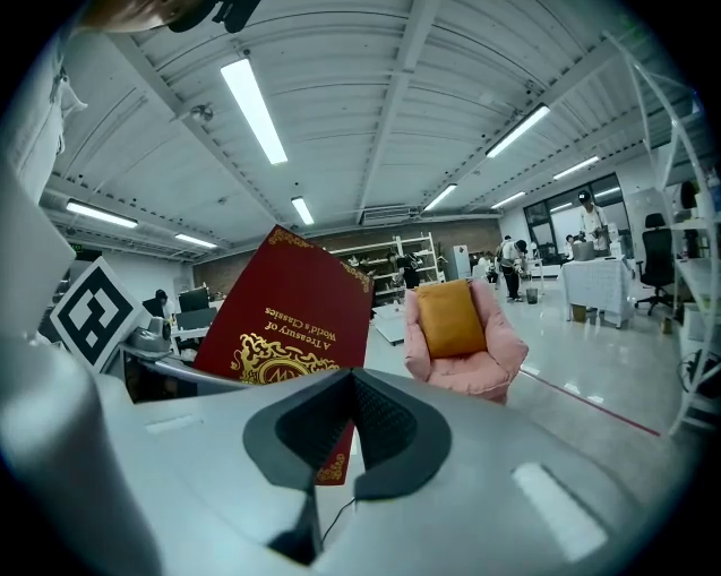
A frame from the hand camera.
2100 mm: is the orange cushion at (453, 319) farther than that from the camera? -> no
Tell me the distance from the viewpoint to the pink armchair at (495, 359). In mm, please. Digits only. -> 741
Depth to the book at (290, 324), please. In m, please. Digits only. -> 0.170
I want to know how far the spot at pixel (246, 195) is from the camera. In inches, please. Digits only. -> 89.3
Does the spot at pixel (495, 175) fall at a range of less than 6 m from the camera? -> yes
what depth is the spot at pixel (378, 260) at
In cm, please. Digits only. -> 440.1
